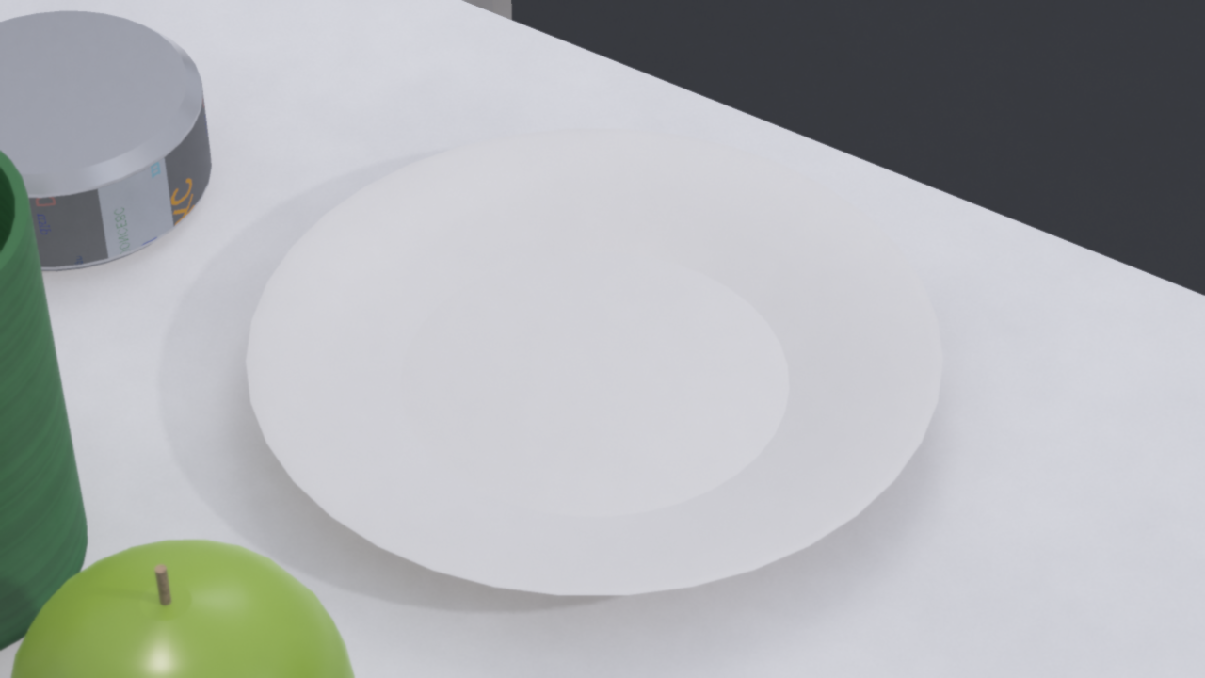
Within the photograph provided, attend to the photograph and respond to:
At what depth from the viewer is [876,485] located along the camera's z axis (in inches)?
27.32

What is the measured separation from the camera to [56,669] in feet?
1.931

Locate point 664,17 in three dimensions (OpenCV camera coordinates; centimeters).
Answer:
(4.5, -23.5, 203.3)

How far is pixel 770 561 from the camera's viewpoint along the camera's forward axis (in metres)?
0.675

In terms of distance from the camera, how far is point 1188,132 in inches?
75.95

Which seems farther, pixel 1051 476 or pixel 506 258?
pixel 506 258

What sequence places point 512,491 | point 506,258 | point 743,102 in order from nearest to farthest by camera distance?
point 512,491
point 506,258
point 743,102

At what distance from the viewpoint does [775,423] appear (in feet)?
2.395

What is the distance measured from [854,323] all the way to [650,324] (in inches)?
2.20

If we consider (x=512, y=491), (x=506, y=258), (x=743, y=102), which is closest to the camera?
(x=512, y=491)

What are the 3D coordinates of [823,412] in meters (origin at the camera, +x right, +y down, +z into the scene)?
(0.058, 0.019, 0.726)

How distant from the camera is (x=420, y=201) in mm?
783

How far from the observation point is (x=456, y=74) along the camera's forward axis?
2.792 feet

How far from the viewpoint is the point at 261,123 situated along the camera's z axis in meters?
0.833

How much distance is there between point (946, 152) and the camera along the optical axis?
1913mm

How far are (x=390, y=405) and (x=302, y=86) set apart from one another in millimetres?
152

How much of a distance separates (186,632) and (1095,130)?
4.679 ft

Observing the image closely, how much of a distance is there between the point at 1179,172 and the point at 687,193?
3.837 feet

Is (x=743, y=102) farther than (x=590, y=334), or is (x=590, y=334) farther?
(x=743, y=102)

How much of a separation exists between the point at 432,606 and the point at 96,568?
10.6 cm

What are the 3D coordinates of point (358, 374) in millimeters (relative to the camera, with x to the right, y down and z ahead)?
(-65, 9, 738)

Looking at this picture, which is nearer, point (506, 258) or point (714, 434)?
point (714, 434)

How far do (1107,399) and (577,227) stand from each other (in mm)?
156
